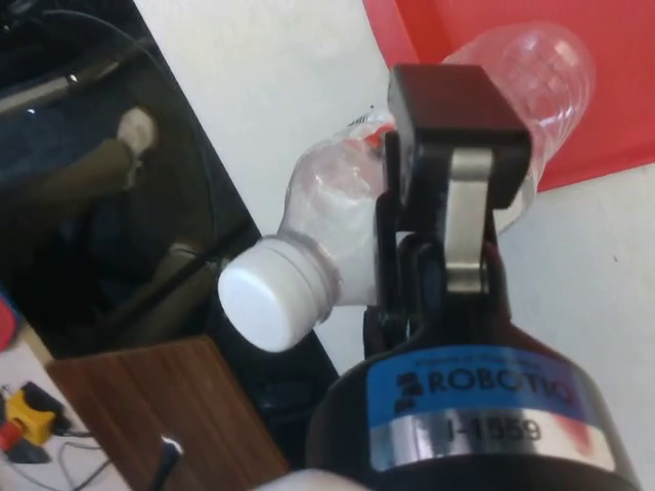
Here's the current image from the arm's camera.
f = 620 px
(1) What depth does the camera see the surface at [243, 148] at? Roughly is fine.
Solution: 542 mm
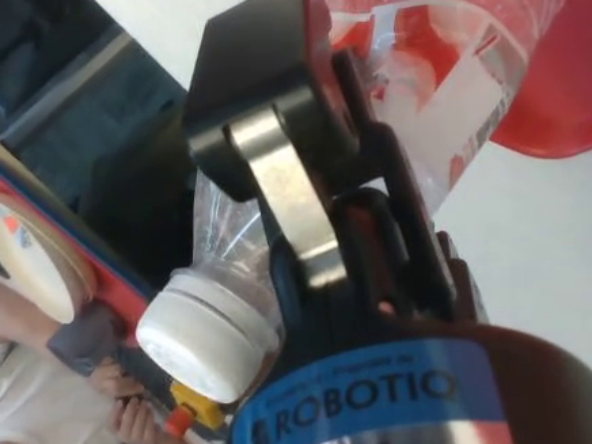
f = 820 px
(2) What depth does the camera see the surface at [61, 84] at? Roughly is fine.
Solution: 1459 mm
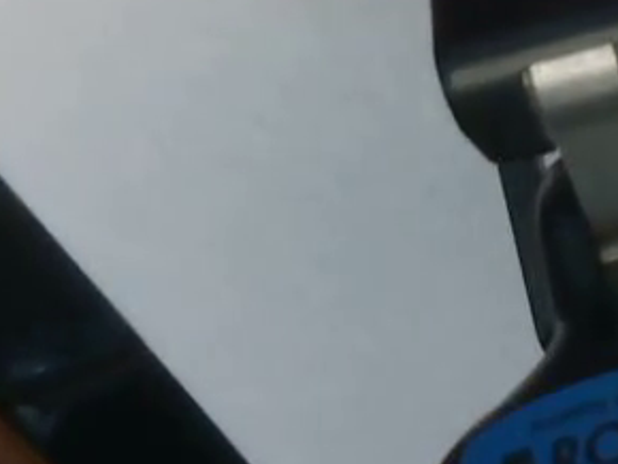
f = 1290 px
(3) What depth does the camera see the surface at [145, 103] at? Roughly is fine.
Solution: 643 mm
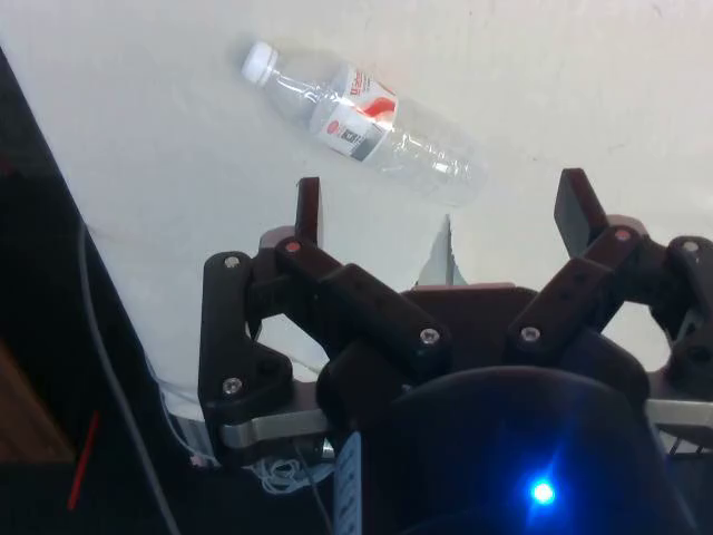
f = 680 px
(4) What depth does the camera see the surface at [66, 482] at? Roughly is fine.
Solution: 1118 mm
